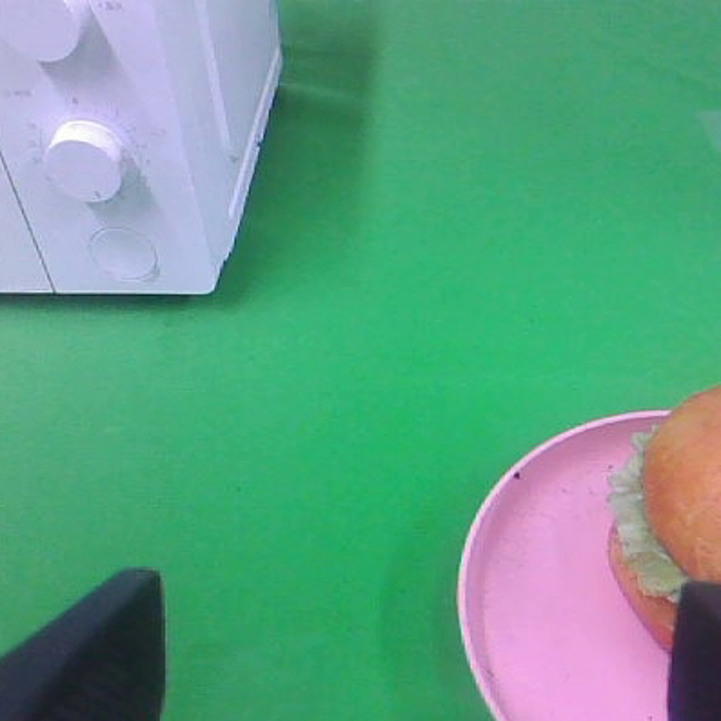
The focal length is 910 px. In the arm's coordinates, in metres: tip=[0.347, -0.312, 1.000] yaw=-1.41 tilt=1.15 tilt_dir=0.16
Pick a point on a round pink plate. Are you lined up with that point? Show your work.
Round pink plate: at (547, 625)
Spot straight below the gripper: below the picture
Gap right in the picture ≈ 0.056 m
Gap up in the picture ≈ 0.141 m
Picture right, in the arm's axes = (cos(yaw), sin(yaw)) = (cos(-1.41), sin(-1.41)) = (0.160, -0.987)
Picture up, in the arm's axes = (-sin(yaw), cos(yaw)) = (0.987, 0.160)
Move = gap right × picture right + gap up × picture up = 0.056 × (0.160, -0.987) + 0.141 × (0.987, 0.160) = (0.148, -0.033) m
Target = tip + move = (0.347, -0.312) + (0.148, -0.033) = (0.495, -0.345) m
Distance to move = √(0.148² + (-0.033)²) = 0.152 m
Lined up (within 0.02 m)? 0.152 ≥ 0.02, so no
